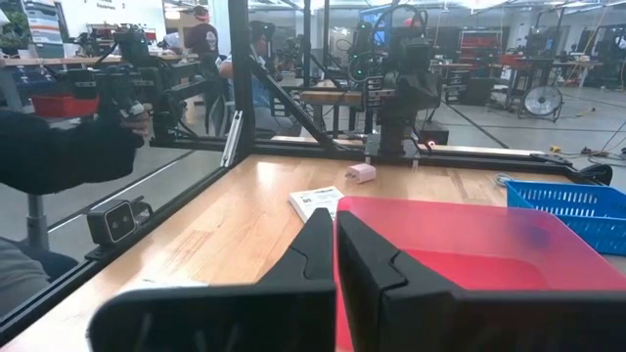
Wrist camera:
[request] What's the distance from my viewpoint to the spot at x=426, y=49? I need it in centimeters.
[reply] 55.2 cm.
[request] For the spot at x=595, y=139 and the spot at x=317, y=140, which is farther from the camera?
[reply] The spot at x=595, y=139.
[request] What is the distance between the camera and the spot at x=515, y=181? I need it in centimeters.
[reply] 49.3 cm.
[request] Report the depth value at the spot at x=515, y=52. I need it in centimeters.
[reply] 370.4 cm.
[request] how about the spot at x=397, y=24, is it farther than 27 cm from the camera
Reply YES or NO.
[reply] YES.
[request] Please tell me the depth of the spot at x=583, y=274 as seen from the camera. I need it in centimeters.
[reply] 30.4 cm.
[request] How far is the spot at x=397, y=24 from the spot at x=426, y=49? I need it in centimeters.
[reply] 9.7 cm.
